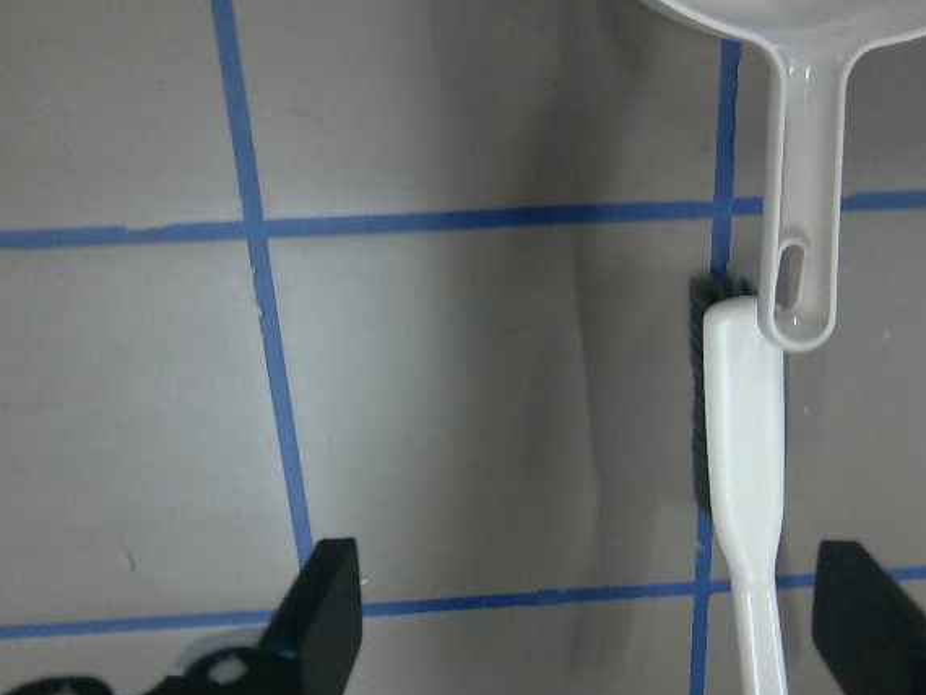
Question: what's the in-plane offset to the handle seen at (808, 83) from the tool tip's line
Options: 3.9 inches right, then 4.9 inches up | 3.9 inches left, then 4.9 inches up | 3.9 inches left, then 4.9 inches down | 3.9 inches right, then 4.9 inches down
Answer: 3.9 inches right, then 4.9 inches up

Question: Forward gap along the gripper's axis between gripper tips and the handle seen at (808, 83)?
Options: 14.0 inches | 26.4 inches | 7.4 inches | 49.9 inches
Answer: 7.4 inches

